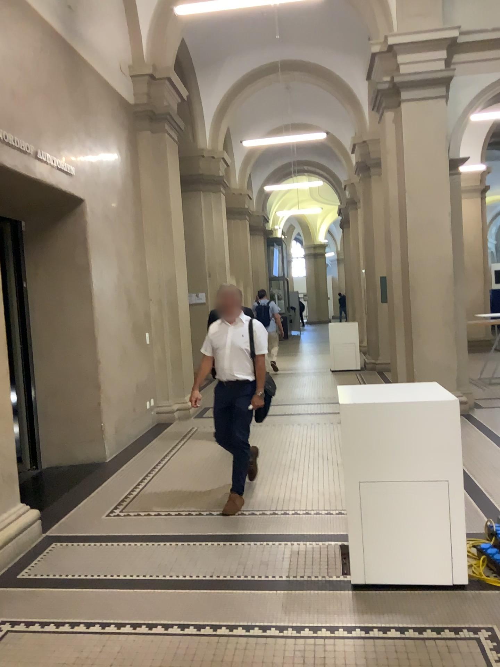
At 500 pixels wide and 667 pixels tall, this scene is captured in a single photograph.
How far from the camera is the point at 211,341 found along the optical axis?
443 centimetres

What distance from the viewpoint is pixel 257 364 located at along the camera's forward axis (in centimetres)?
434

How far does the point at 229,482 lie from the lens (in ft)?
15.4

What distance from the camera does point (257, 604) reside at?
9.34 ft

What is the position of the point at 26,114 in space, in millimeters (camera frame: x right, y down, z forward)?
(-1778, -1687, 4434)

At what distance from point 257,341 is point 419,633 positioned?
7.57ft

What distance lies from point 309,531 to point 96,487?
2107mm

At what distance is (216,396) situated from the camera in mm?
4438

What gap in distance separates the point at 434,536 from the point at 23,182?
3.96m

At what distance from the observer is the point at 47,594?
3.07m

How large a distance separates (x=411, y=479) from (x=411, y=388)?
0.55 m

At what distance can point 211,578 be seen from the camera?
314cm

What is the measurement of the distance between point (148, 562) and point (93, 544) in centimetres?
53

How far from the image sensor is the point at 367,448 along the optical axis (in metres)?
2.91

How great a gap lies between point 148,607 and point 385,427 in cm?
154

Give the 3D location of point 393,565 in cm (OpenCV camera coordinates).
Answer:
(76, 126, 293)

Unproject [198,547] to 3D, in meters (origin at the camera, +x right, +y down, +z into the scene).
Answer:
(-0.33, 1.42, 3.58)

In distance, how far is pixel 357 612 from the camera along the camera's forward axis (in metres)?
2.73
